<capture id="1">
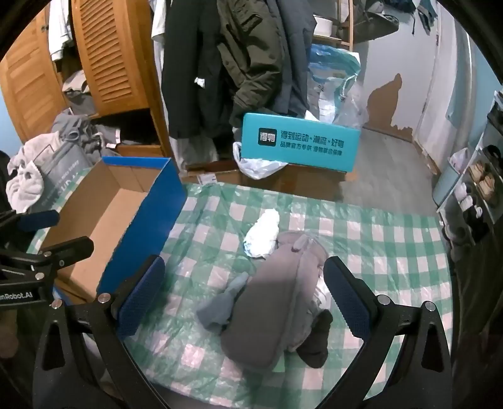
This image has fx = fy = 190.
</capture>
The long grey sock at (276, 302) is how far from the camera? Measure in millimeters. approx. 225 millimetres
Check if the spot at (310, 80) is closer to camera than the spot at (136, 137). yes
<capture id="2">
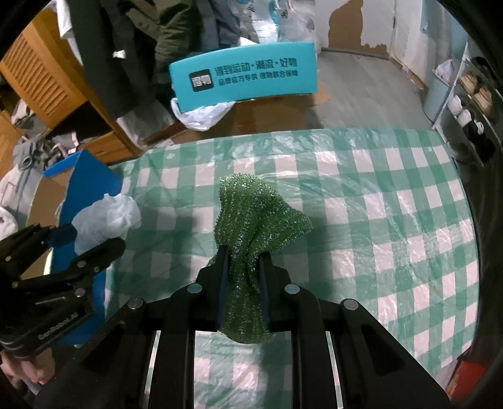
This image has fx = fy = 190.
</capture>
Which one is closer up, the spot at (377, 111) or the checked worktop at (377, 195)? the checked worktop at (377, 195)
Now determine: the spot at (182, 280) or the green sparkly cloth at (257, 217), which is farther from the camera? the spot at (182, 280)
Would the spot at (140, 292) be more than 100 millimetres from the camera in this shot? yes
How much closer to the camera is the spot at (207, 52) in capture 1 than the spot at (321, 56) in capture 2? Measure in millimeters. 568 millimetres
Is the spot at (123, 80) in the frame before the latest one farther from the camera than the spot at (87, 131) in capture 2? no
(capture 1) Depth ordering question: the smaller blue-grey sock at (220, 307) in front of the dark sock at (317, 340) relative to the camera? no
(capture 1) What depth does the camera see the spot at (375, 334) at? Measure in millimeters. approx. 44 millimetres
